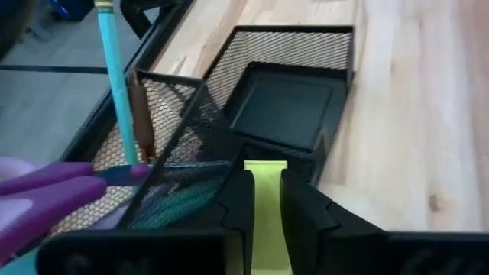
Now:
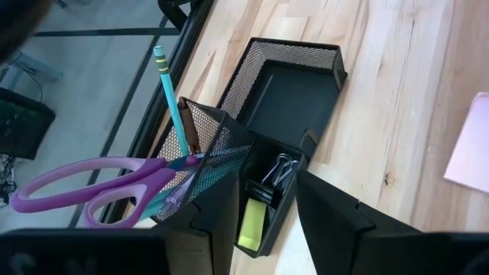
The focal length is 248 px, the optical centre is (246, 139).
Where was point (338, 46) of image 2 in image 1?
[352, 28]
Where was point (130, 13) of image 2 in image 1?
[94, 53]
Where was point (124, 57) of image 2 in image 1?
[82, 95]
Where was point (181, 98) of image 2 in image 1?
[133, 70]
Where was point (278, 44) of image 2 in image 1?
[270, 33]
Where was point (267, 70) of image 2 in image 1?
[251, 74]
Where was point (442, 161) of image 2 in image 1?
out of view
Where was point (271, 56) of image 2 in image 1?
[258, 55]
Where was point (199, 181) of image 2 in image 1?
[150, 199]
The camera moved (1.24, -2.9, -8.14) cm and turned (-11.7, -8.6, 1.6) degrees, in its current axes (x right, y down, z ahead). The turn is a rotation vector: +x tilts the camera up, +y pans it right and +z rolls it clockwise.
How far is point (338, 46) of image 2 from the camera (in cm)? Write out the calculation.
Match in image 1: (352, 28)
Lens distortion: small
With the camera's turn undone = (352, 28) rotated by (11.7, 8.6, -1.6) degrees = (413, -58)
Disparity in y = -58 - 46 = -104 px
Pixels from centre = -58 - 139 = -197 px
Depth = (focal length * move down - pixels from centre * move ahead) / disparity = (248 * (-2.9) - (-197) * (-8.14)) / (-104) = (-719.2 - 1603.58) / (-104) = -2322.78 / (-104) = 22.3 cm
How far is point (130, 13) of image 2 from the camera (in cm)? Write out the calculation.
Match in image 1: (94, 53)
Lens distortion: small
With the camera's turn undone = (94, 53) rotated by (11.7, 8.6, -1.6) degrees = (127, 5)
Disparity in y = 5 - 13 = -8 px, too small to triangulate
Estimated depth ~ 226.9 cm
